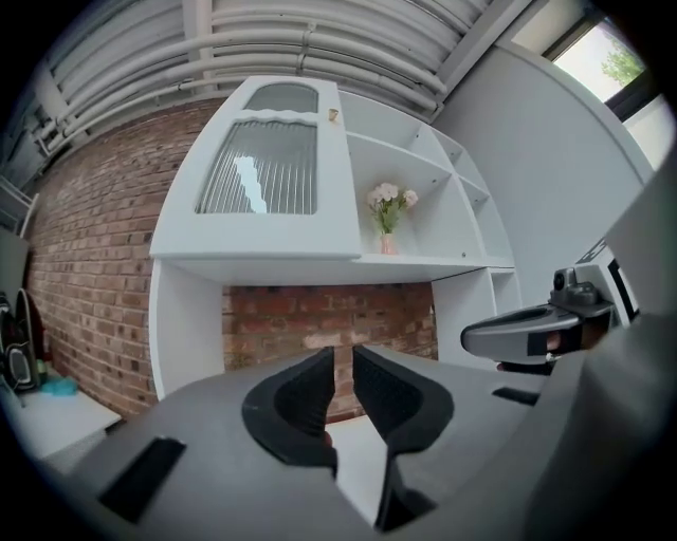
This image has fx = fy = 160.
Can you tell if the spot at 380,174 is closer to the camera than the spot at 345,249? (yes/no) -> No.
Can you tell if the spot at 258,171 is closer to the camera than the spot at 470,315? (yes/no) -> Yes.
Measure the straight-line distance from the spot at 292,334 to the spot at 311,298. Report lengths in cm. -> 12.7
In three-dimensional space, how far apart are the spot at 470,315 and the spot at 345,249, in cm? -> 46.4
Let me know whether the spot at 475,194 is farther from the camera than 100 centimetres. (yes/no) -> No.
